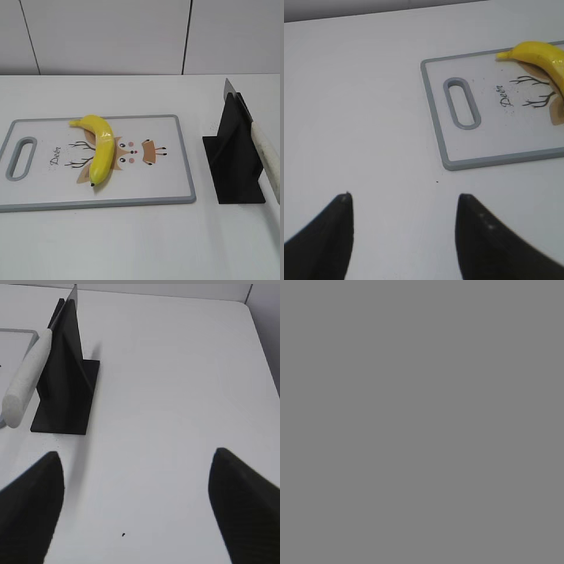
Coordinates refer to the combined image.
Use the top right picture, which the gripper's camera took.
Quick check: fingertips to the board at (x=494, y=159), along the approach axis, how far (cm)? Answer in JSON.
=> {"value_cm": 25.1}
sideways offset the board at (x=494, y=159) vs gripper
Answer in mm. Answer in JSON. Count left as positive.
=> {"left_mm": -119}
